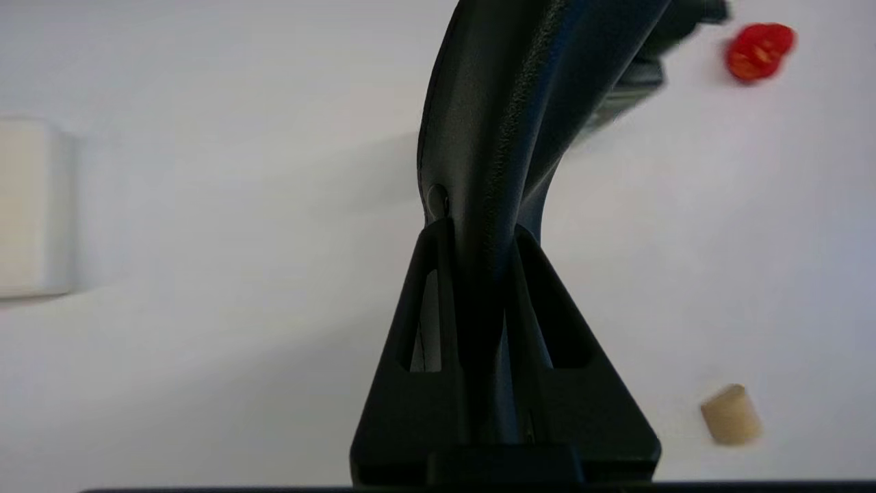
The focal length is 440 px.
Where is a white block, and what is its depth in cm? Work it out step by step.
Location: (35, 148)
Opposite edges: (36, 120), (36, 295)
Span in pixels = 295 - 120 = 175 px
Physical span: about 8.4 cm
Depth = focal length * physical span / span in pixels = 440 * 8.4 / 175 = 21.1 cm
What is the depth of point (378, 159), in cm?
28.1
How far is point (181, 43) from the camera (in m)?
0.261
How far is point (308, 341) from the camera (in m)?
0.254
